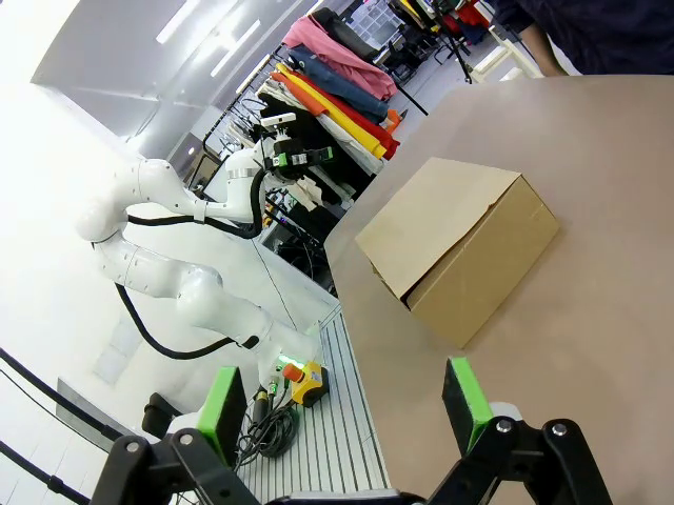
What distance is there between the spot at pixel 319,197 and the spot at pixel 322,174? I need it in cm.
12.9 cm.
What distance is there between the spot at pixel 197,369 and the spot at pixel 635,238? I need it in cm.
233.0 cm.
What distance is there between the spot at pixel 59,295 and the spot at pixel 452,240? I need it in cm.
228.7 cm.
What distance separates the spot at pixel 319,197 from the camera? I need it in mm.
2067 mm.
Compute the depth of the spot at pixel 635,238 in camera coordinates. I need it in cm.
27.7 cm.
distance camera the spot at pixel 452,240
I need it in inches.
14.6 in.
